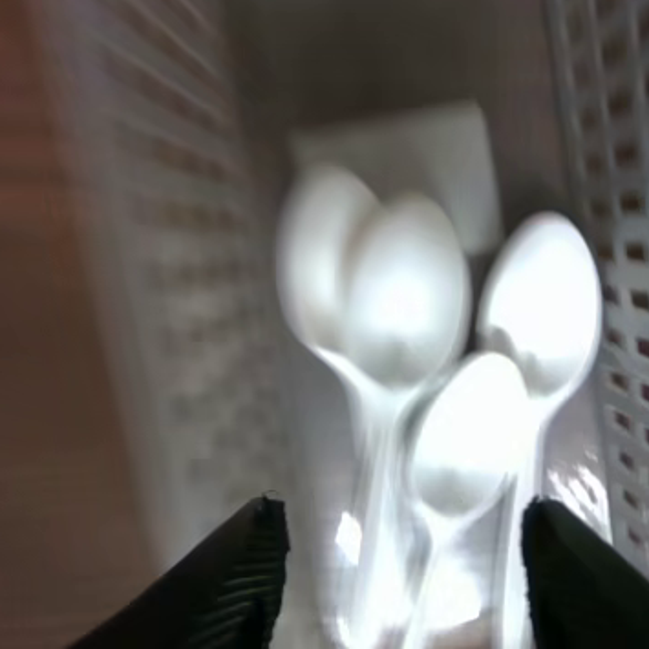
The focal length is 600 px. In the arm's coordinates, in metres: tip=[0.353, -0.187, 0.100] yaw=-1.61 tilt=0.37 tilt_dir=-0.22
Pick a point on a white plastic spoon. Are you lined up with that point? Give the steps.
White plastic spoon: at (542, 298)
Going straight down, the gripper lands at: (373, 396)
Offset right in the picture ≈ 0.052 m
Offset up in the picture ≈ 0.032 m
Picture right, in the arm's axes = (cos(yaw), sin(yaw)) = (cos(-1.61), sin(-1.61)) = (-0.039, -0.999)
Picture up, in the arm's axes = (-sin(yaw), cos(yaw)) = (0.999, -0.039)
Move = offset right * picture right + offset up * picture up = 0.052 * (-0.039, -0.999) + 0.032 * (0.999, -0.039) = (0.030, -0.053) m
Goal = tip + move = (0.353, -0.187) + (0.030, -0.053) = (0.383, -0.240) m
Length of the move = sqrt(0.030^2 + (-0.053)^2) = 0.061 m
Lined up (within 0.02 m)? 0.061 >= 0.02, so no
